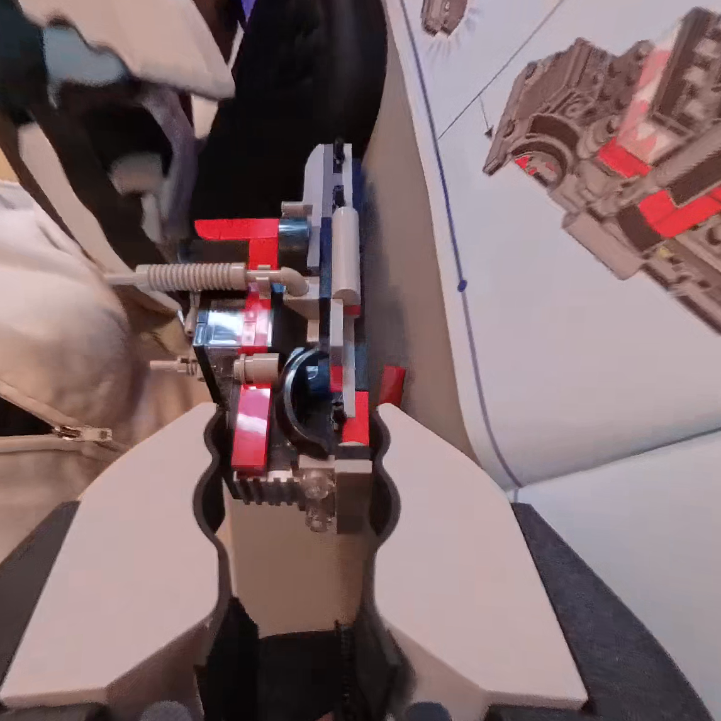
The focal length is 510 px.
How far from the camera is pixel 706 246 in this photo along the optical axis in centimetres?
10.1

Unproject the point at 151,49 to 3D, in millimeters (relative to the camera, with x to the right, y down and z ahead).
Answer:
(-54, -75, 135)

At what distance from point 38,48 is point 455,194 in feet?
0.52

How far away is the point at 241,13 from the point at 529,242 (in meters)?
0.15

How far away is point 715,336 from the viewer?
0.10 metres

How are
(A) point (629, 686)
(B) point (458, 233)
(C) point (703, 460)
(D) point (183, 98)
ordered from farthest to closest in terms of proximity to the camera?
(D) point (183, 98) → (B) point (458, 233) → (C) point (703, 460) → (A) point (629, 686)

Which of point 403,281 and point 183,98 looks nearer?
point 403,281

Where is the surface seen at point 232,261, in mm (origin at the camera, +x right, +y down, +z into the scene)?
(-37, -26, 143)

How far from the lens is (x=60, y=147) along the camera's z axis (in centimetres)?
18.7

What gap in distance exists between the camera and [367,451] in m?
0.12

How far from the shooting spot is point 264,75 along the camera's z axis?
0.24 m

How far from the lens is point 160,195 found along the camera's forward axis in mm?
213

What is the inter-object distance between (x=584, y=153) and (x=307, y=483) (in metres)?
0.10

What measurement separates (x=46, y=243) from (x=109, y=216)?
163mm

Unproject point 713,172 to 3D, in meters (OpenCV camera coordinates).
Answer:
(0.060, -0.031, 0.103)

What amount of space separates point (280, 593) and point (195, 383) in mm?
164

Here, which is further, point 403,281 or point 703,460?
point 403,281

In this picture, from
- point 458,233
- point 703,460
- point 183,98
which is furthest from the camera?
point 183,98

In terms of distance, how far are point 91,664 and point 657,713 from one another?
71mm

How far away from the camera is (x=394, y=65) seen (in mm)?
194

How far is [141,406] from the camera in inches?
11.85

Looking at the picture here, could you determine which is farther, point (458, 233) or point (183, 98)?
point (183, 98)

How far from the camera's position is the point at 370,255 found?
0.19 m
